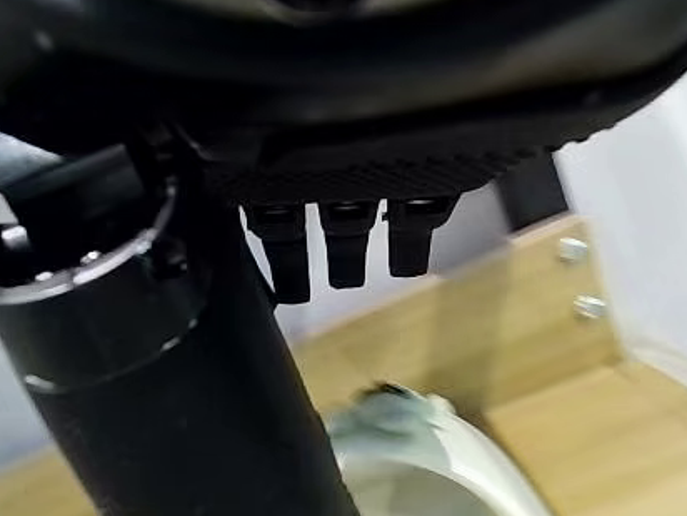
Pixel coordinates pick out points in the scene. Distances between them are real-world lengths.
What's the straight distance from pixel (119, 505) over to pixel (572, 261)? 0.227 metres.
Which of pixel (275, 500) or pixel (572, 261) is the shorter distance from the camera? Pixel (275, 500).
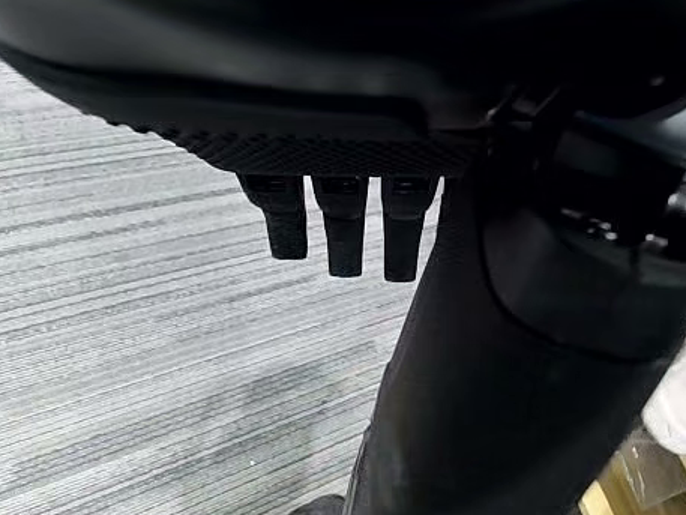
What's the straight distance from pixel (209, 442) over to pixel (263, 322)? 0.153 metres.
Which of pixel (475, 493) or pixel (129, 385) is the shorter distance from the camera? Pixel (475, 493).
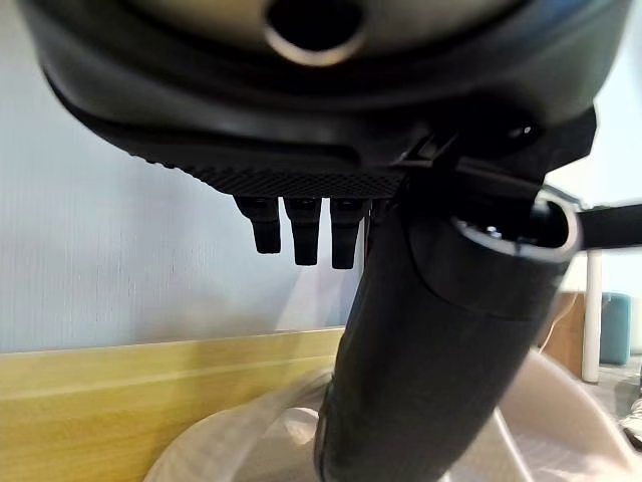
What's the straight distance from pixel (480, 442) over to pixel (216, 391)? 0.176 metres.
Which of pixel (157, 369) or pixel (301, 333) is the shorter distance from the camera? Pixel (157, 369).
